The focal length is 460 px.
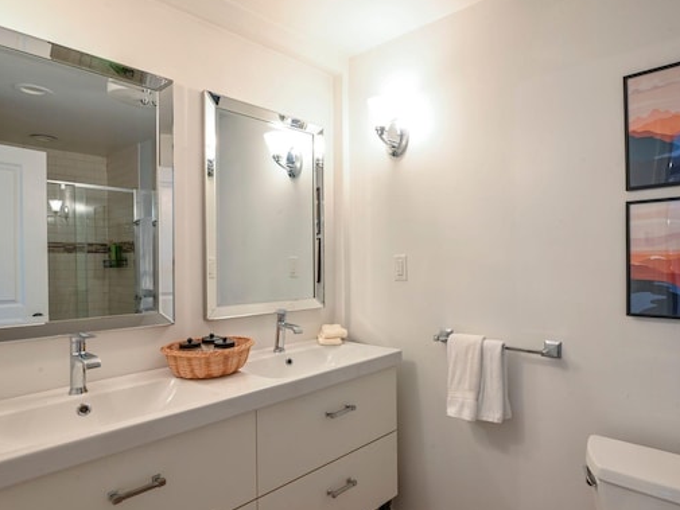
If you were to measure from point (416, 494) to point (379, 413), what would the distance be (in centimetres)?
48

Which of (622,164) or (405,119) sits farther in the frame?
(405,119)

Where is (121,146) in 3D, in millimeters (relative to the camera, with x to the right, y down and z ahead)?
(-763, -381, 1613)

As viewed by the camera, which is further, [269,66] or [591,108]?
[269,66]

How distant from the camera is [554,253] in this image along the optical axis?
5.47ft

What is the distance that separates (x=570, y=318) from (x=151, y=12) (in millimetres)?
1865

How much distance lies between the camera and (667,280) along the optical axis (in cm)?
142

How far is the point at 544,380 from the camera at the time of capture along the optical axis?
66.5 inches

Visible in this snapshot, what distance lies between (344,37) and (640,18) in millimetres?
1188

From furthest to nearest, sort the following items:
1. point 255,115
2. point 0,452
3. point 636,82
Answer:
point 255,115
point 636,82
point 0,452

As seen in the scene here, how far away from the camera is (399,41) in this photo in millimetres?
2154

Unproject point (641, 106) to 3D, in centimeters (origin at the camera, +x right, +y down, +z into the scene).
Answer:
(96, -47, 148)

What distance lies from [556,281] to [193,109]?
152cm

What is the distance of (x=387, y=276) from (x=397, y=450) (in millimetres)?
808

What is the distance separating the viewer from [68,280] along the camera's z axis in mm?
1483

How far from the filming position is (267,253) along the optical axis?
2.11 metres

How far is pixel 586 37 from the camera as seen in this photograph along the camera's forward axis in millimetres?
1601

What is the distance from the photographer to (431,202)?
6.65ft

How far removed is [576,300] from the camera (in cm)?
161

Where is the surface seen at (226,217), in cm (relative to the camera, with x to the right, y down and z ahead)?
(-47, -16, 193)

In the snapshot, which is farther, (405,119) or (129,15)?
(405,119)

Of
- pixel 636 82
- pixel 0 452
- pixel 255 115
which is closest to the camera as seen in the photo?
pixel 0 452

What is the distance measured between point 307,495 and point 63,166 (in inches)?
53.8
